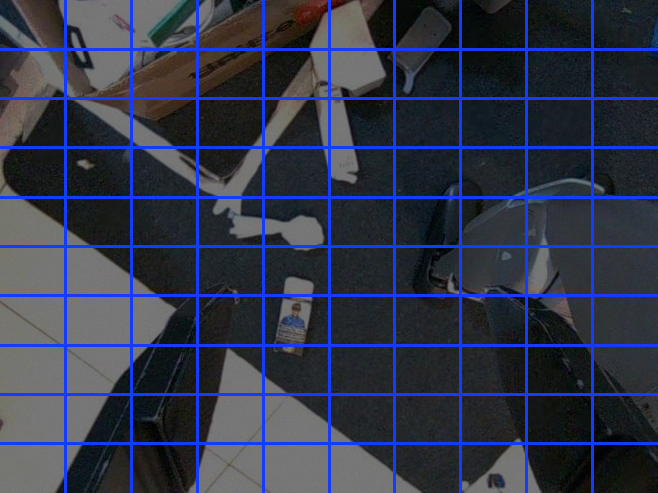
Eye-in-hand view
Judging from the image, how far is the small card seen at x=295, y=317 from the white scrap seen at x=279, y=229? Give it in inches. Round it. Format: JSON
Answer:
{"value_in": 6}
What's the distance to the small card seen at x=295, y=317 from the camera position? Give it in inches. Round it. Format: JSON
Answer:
{"value_in": 26}
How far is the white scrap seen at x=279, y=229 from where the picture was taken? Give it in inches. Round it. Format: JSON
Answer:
{"value_in": 25}
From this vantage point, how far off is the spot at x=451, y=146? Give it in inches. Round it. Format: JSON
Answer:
{"value_in": 25}
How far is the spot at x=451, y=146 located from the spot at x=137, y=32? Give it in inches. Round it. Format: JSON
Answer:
{"value_in": 17}
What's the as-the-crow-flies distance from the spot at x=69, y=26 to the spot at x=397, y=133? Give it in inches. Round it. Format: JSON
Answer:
{"value_in": 17}
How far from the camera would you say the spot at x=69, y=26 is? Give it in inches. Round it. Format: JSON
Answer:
{"value_in": 18}
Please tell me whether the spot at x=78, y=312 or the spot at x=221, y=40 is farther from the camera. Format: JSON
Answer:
{"value": "spot at x=78, y=312"}
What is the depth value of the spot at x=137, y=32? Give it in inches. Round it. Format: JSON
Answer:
{"value_in": 18}
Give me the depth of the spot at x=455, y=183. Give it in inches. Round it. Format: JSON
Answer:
{"value_in": 25}
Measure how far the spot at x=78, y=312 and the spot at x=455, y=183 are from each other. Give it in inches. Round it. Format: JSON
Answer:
{"value_in": 26}
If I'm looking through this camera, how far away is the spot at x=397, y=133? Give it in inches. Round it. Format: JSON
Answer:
{"value_in": 25}
